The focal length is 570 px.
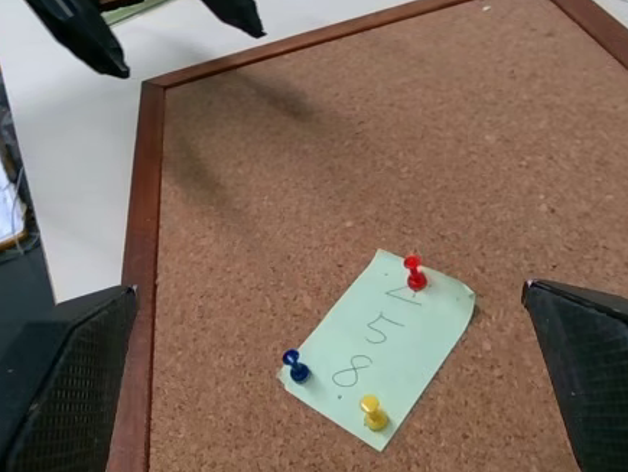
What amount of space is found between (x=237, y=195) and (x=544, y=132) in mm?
155

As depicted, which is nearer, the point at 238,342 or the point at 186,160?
the point at 238,342

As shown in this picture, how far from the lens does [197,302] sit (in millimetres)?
254

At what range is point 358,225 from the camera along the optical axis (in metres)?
0.266

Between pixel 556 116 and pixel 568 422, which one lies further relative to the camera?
pixel 556 116

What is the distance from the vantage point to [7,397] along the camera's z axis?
0.062 metres

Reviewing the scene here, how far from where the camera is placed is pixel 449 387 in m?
0.205

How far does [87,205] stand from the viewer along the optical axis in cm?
35.1

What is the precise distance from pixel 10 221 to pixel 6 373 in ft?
4.968

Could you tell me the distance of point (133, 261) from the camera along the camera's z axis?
27.8 cm

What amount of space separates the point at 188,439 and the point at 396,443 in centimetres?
7.7

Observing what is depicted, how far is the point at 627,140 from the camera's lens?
26.9cm

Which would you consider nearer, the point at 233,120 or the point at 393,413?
the point at 393,413

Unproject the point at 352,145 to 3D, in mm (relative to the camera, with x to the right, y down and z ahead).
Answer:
(21, -48, 308)

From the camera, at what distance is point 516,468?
0.182m

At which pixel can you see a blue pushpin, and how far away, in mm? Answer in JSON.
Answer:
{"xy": [296, 367], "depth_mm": 216}

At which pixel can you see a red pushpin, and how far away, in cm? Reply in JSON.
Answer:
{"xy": [413, 270], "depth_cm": 23.3}

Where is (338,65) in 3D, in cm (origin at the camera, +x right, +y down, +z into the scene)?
(1.5, -10.8, 36.4)

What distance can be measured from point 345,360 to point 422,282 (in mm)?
46
